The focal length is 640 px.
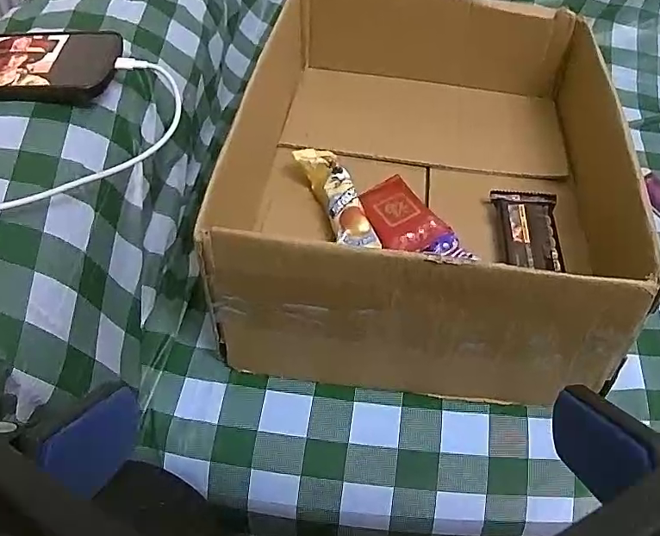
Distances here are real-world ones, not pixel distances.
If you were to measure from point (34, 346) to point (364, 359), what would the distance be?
204 mm

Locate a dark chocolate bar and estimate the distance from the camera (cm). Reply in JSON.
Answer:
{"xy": [527, 228], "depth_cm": 47.3}

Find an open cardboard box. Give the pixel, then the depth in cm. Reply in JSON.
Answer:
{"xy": [428, 323], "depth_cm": 37.6}

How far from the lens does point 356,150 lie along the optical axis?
552mm

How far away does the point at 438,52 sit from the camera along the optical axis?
1.959 ft

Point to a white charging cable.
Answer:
(20,202)

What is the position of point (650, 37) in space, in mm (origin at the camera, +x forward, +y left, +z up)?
(662, -383, 272)

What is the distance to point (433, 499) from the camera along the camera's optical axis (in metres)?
0.388

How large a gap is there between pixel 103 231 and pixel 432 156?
294mm

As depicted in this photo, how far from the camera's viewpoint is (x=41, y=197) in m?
0.334

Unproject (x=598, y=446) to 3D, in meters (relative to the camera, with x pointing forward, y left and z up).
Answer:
(0.113, -0.051, -0.035)

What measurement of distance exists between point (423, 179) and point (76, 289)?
0.996 ft

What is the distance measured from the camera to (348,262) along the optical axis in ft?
1.147

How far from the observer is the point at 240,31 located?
678mm

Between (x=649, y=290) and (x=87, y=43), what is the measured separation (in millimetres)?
408

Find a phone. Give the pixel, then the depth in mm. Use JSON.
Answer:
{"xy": [19, 69], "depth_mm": 396}

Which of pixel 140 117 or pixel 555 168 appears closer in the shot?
pixel 140 117

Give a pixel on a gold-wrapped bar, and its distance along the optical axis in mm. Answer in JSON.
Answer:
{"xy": [338, 198], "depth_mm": 477}

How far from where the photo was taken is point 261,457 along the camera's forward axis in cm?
40.6

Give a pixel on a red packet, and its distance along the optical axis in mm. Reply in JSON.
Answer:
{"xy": [402, 215], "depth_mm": 484}

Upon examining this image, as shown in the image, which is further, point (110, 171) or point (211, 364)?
point (211, 364)

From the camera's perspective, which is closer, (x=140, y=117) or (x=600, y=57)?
(x=140, y=117)

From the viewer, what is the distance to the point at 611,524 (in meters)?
0.068
